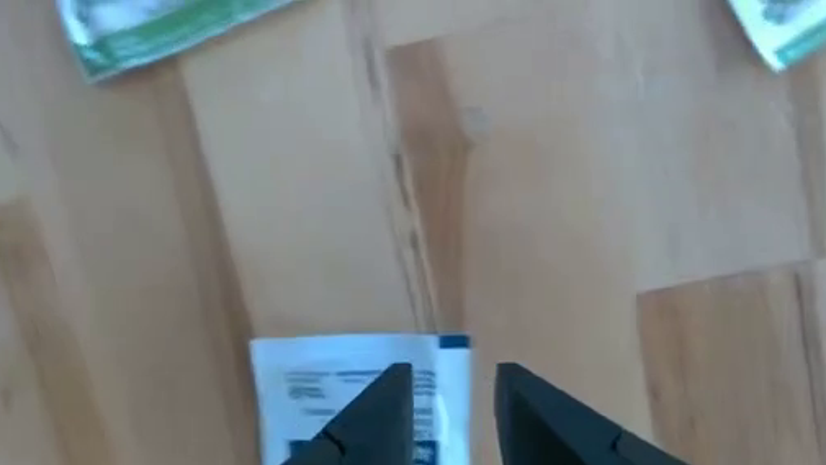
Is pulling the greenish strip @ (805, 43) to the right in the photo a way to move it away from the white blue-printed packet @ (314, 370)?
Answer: yes
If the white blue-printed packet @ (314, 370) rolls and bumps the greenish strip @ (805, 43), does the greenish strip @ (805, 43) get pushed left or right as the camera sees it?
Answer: right
